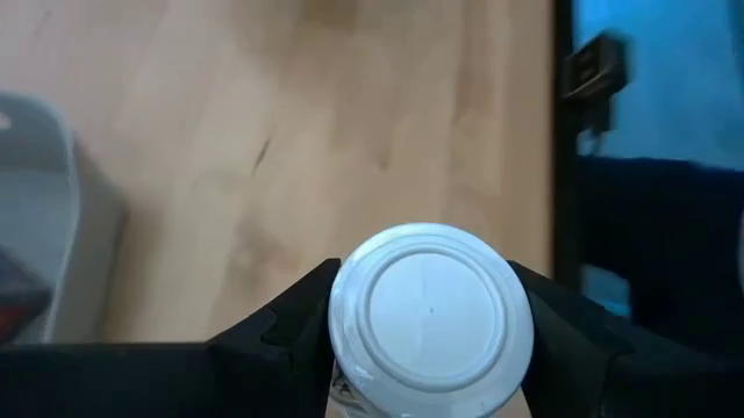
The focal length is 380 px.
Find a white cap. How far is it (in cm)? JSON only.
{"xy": [430, 317], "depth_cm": 7.7}
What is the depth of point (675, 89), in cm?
38.0
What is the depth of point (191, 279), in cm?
23.5
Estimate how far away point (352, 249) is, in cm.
26.3
